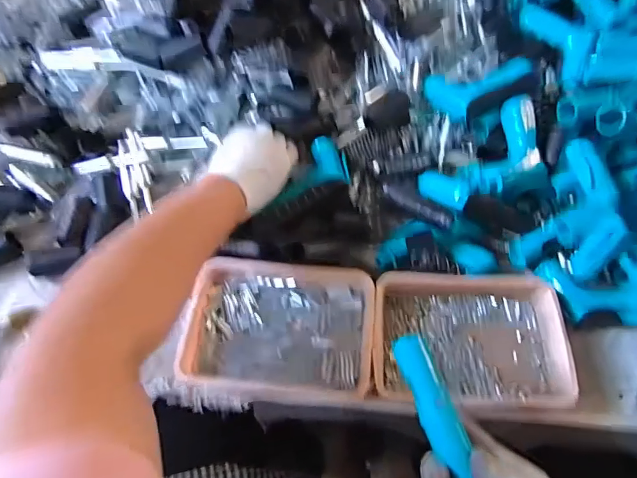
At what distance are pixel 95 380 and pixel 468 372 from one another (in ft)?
1.21

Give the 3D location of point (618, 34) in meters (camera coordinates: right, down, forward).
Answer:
(0.382, -0.259, 0.552)

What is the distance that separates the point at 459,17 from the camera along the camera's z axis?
61.3 cm

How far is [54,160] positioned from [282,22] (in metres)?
0.36

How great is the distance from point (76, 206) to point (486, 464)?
1.827 feet

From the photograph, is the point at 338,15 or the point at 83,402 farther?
the point at 338,15

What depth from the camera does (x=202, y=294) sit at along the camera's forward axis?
20.50 inches

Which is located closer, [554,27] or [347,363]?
[347,363]

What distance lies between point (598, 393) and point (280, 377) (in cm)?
34.1

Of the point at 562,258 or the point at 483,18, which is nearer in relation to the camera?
the point at 562,258

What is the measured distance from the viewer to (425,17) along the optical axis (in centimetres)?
60.3

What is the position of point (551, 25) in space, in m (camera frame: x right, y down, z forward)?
(0.325, -0.297, 0.609)

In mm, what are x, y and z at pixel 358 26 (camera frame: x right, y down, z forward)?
(55, -287, 608)

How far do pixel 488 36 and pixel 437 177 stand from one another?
24.4cm

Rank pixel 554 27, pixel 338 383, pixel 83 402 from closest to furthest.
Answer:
pixel 83 402
pixel 338 383
pixel 554 27

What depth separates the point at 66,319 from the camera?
27.9 cm

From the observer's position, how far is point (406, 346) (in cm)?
37.6

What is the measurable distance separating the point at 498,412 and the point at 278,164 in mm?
357

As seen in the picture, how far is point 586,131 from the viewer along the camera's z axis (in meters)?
0.54

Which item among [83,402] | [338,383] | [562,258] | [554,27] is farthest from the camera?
[554,27]

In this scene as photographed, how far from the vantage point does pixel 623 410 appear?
0.46 meters

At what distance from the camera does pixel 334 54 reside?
2.000ft

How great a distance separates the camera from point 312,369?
1.622ft
